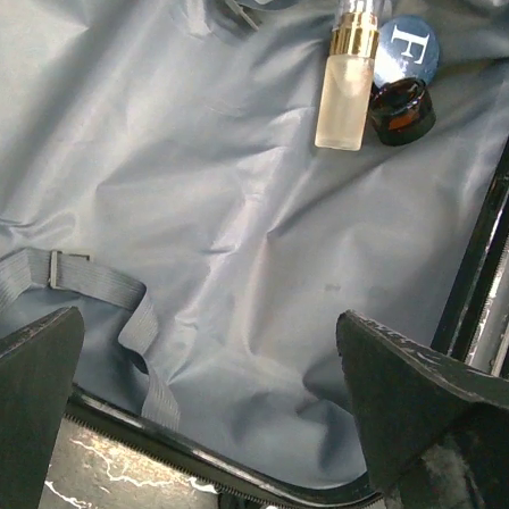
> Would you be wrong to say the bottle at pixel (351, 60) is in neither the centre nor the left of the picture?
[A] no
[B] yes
[A]
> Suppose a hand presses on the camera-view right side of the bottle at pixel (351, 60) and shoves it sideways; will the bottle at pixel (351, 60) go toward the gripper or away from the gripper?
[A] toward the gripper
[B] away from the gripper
[A]
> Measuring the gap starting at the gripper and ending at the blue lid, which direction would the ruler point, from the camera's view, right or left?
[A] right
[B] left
[A]
